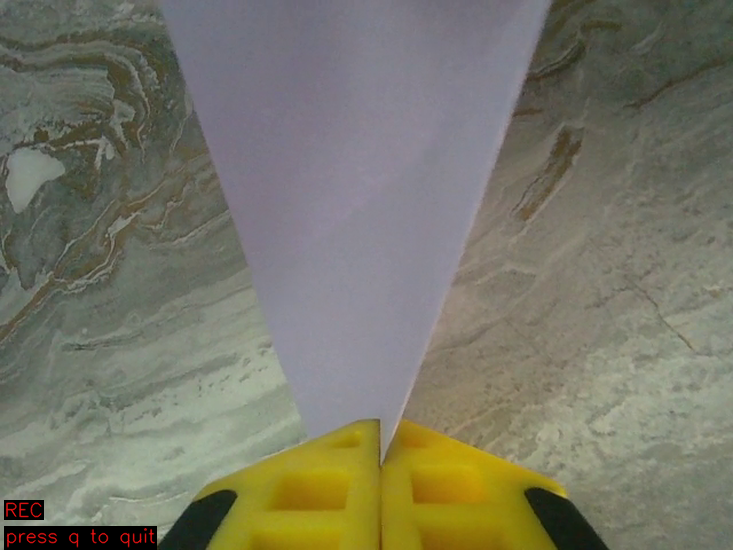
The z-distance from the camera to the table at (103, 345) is five inches.
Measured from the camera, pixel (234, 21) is five inches away.
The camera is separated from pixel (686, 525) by four inches.
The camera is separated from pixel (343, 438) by three inches.
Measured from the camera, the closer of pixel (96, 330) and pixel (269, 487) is pixel (269, 487).
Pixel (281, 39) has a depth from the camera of five inches.
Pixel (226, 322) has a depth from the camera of five inches.
